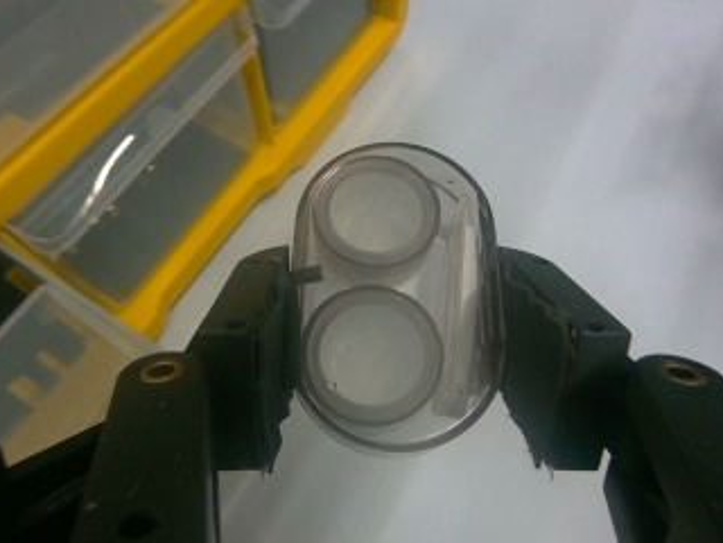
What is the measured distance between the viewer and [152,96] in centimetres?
16.4

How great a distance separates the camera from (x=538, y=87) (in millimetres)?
315

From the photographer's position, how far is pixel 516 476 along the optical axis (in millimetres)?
212

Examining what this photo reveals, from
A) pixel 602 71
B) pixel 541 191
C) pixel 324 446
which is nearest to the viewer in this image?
pixel 324 446

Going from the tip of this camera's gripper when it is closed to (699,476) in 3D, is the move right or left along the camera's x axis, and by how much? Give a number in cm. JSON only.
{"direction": "right", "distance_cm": 2.8}

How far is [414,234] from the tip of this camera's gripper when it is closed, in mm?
28

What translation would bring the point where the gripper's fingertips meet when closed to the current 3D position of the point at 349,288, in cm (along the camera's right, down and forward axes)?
(-0.8, -0.4, -2.5)

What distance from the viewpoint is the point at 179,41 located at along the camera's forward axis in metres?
0.163

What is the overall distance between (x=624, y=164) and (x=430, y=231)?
0.249 meters

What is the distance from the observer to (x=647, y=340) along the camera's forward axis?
9.48 inches

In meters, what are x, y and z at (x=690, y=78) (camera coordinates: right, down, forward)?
(0.211, -0.124, 0.320)

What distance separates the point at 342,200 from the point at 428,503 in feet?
0.537

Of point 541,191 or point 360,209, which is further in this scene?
point 541,191

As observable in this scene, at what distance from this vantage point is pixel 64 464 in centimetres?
6.3

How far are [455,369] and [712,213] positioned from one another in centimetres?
26.1

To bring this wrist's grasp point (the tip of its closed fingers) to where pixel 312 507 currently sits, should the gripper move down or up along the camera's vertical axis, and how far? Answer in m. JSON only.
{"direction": "down", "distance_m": 0.091}

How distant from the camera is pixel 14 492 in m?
0.059

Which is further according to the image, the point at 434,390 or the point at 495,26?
the point at 495,26

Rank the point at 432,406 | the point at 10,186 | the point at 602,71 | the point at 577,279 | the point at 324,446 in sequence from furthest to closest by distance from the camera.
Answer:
the point at 602,71
the point at 577,279
the point at 324,446
the point at 10,186
the point at 432,406

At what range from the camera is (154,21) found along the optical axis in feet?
0.509

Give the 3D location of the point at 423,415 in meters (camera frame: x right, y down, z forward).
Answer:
(0.011, 0.025, 0.087)

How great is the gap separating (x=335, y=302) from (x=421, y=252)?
0.059 ft

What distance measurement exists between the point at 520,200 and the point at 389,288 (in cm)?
21.1

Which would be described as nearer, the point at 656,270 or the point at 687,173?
the point at 656,270

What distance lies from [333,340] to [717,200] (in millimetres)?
285

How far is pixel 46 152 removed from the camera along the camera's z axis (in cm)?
13.8

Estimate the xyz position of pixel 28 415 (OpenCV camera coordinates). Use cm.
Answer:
(-10.5, 4.5, 15.0)
